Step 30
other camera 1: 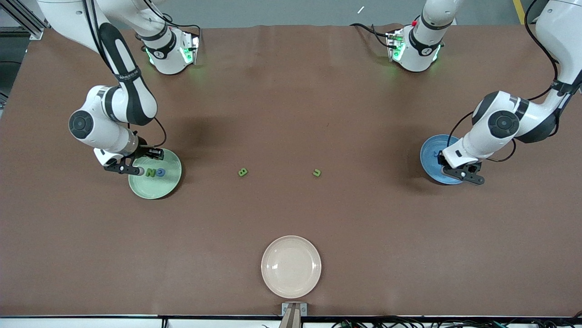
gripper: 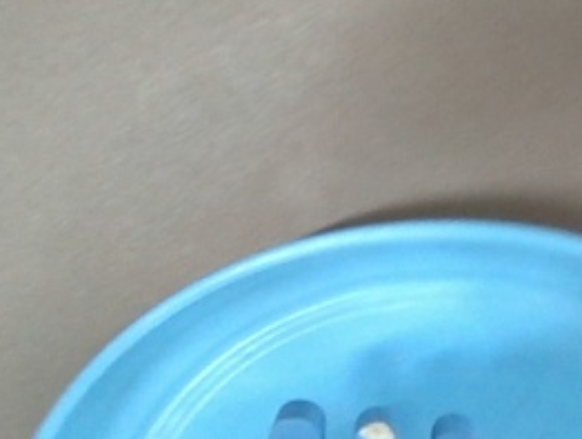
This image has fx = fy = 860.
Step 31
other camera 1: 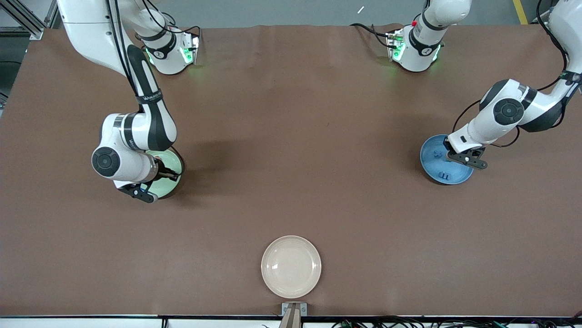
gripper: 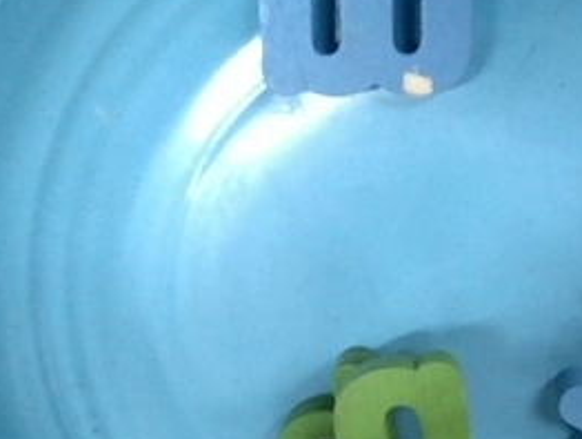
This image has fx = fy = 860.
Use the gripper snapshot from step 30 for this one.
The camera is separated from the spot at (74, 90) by 0.195 m.
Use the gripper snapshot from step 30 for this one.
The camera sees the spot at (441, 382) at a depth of 0.181 m.
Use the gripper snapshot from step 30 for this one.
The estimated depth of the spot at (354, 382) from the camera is 0.185 m.
